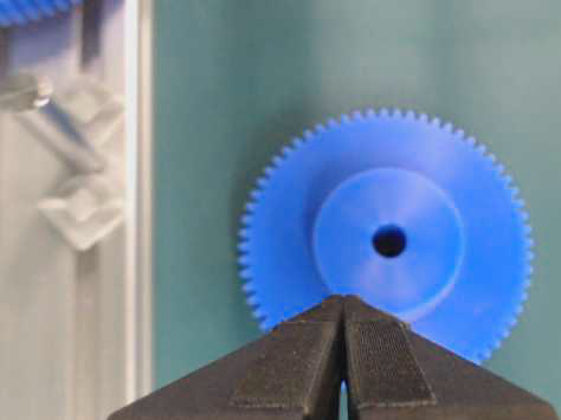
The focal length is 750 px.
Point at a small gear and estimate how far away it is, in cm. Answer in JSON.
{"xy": [388, 241], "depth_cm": 26.6}
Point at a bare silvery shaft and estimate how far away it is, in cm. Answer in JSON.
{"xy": [26, 91], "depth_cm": 20.6}
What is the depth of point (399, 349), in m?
0.122
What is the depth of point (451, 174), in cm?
27.2
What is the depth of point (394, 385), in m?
0.106
